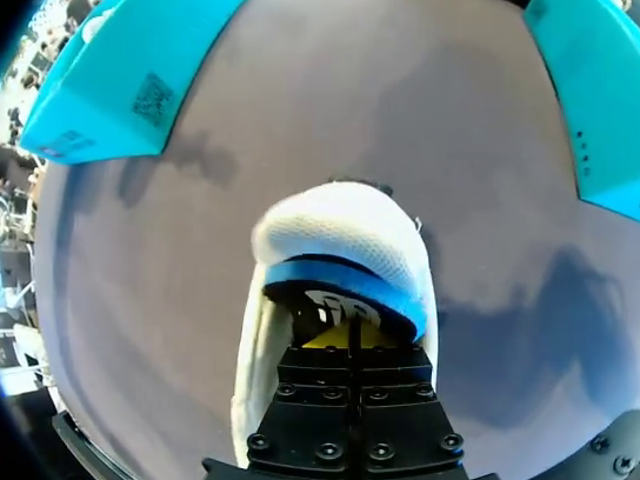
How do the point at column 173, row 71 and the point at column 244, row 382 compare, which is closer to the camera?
Should be the point at column 244, row 382.
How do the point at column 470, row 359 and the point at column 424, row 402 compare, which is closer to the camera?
Should be the point at column 424, row 402.
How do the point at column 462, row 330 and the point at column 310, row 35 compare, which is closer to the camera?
Should be the point at column 462, row 330.
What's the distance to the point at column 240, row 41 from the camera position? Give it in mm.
It's 203 mm away.
